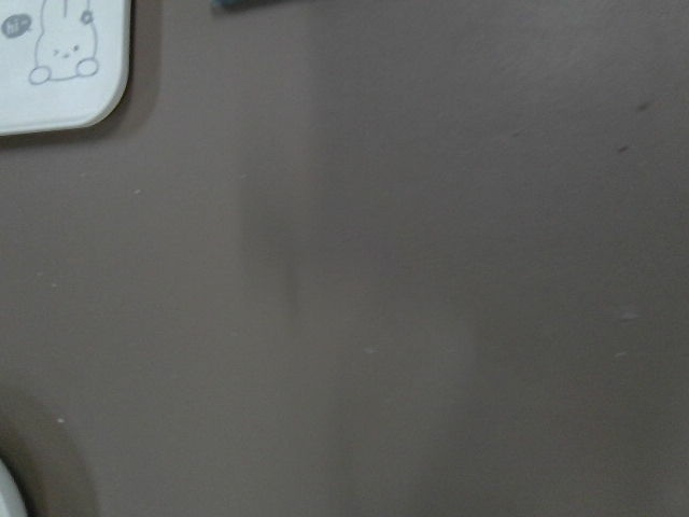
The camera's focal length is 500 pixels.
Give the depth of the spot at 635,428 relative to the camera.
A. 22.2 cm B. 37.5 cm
A. 22.2 cm
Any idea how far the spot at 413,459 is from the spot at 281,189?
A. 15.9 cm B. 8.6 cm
A. 15.9 cm
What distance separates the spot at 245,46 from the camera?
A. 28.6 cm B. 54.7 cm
A. 28.6 cm
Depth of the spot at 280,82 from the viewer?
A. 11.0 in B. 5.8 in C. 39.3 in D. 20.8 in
A. 11.0 in
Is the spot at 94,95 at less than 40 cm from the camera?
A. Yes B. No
A. Yes
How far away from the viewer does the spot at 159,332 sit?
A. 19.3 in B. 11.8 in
B. 11.8 in
